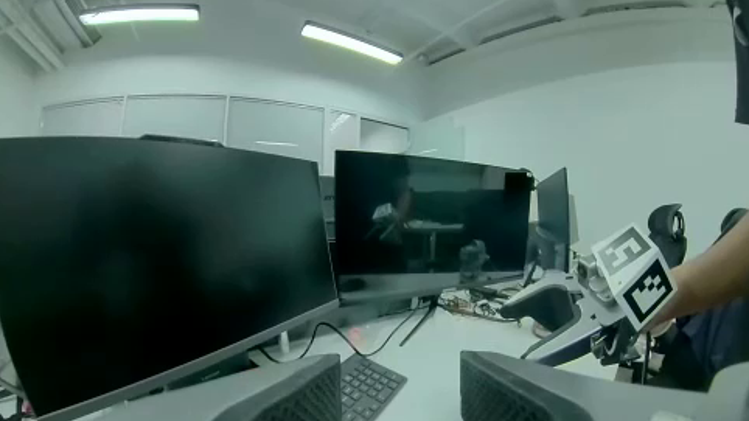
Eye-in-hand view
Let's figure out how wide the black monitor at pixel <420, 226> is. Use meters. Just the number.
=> 0.358
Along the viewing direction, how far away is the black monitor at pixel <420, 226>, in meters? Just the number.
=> 0.589
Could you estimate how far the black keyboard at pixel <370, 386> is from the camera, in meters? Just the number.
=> 0.390
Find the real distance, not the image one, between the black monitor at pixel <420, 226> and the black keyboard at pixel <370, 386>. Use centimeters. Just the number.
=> 37.9
